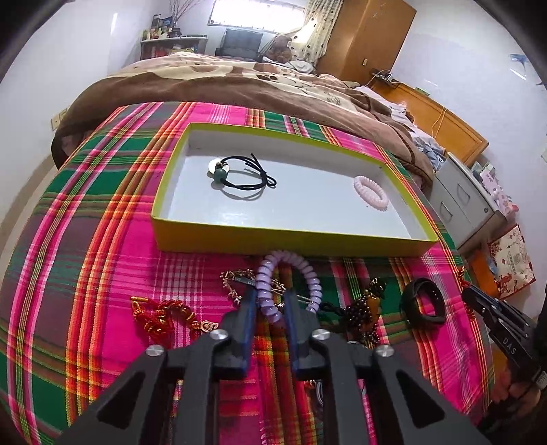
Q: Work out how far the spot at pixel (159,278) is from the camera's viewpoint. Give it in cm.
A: 12.5 centimetres.
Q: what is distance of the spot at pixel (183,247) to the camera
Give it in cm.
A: 13.4 centimetres.
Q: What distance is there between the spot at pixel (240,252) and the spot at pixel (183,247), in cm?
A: 4.0 centimetres.
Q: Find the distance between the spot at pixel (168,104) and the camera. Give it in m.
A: 0.291 metres.
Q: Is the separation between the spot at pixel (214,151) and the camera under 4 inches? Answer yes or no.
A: No.
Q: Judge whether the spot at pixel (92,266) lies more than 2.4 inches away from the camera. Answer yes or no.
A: Yes.
